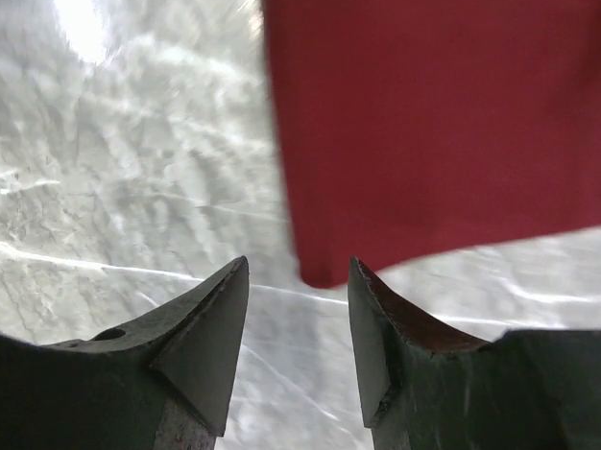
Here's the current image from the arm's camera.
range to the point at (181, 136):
18 centimetres
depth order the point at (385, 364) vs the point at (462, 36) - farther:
the point at (462, 36)
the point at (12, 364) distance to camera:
4 centimetres
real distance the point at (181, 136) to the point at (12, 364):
15 centimetres
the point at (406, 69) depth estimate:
18 centimetres
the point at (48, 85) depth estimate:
16 centimetres
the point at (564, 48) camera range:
19 centimetres
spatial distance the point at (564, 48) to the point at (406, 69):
9 centimetres
